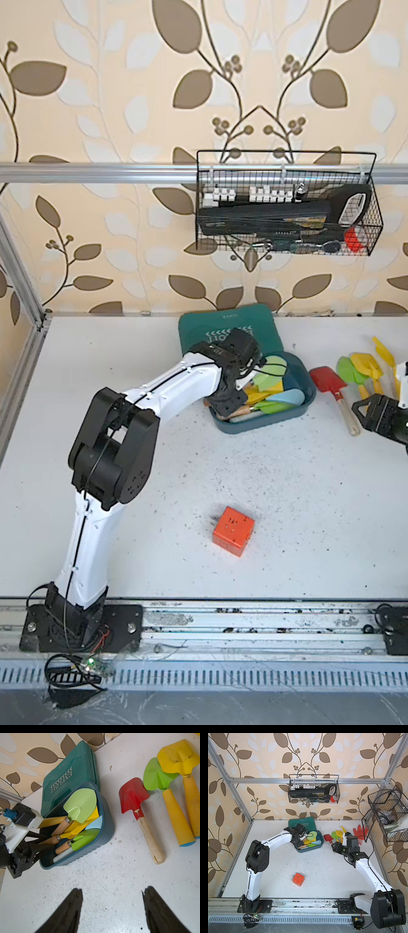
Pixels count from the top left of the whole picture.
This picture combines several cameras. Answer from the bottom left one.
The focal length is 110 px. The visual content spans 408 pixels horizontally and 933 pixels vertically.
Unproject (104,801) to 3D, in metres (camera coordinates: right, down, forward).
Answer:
(0.014, -0.074, 0.277)

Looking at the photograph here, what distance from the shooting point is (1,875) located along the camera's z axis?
683 mm

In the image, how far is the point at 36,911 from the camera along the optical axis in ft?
1.350

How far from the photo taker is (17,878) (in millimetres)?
544

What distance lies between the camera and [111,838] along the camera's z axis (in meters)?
0.287

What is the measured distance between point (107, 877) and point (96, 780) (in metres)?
0.256

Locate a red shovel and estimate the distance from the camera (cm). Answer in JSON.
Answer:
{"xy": [134, 795], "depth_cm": 24.5}

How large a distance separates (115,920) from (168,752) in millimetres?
349

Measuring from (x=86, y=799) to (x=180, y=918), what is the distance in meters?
0.307

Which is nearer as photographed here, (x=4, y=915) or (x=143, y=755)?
(x=143, y=755)

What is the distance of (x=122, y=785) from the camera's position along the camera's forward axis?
0.304 meters

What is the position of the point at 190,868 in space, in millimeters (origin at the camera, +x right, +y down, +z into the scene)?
(156, 57, 179)

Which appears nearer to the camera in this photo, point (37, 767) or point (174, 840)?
point (174, 840)

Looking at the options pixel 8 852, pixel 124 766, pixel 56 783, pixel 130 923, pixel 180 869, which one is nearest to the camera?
pixel 180 869

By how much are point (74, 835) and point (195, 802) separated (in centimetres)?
28.7

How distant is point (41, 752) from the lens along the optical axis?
0.467 m

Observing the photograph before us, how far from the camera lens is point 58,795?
381 mm

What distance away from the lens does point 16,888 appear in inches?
20.96
